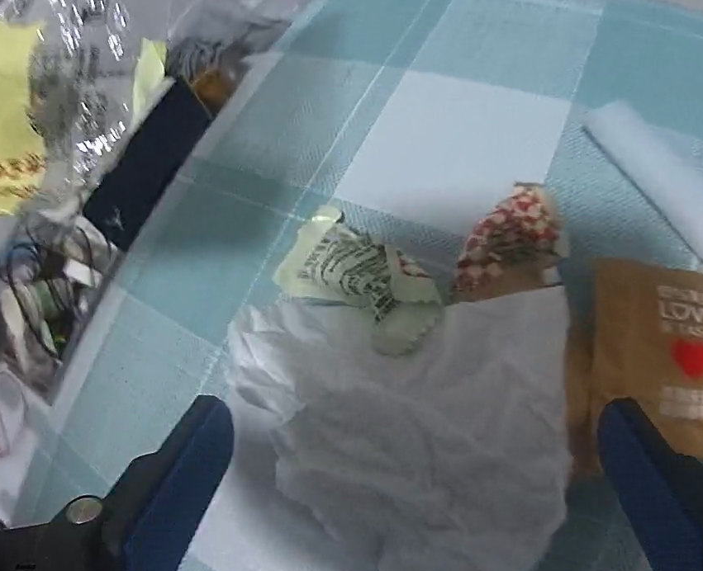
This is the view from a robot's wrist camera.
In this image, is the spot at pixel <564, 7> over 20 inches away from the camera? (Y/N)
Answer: N
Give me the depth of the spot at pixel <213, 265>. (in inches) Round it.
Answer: 8
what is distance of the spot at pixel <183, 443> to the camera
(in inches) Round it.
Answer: 4
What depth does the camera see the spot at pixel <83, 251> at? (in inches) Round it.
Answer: 27
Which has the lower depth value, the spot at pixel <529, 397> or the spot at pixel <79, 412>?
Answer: spot at pixel <529, 397>
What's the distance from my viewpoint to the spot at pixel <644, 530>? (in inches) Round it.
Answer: 3
